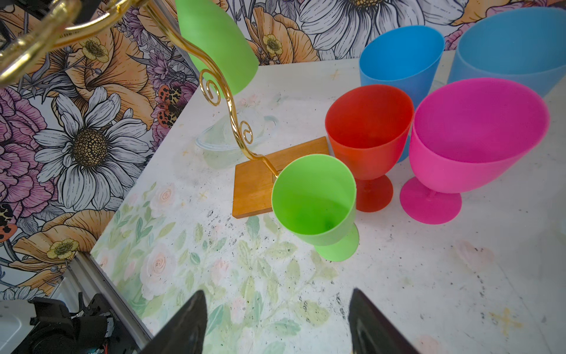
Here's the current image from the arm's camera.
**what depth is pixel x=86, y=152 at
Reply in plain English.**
Seen from the camera, pixel x=86, y=152 lies at a depth of 57.6 centimeters.

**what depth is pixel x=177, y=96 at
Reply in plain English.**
Seen from the camera, pixel x=177, y=96 lies at a depth of 75.7 centimeters.

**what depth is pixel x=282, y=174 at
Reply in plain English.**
Seen from the camera, pixel x=282, y=174 lies at a depth of 21.7 centimeters.

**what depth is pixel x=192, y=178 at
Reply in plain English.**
Seen from the camera, pixel x=192, y=178 lies at a depth of 53.8 centimeters.

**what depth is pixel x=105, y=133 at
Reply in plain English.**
Seen from the camera, pixel x=105, y=133 lies at a depth of 60.2 centimeters.

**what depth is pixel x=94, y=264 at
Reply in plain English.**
Seen from the camera, pixel x=94, y=264 lies at a depth of 55.4 centimeters.

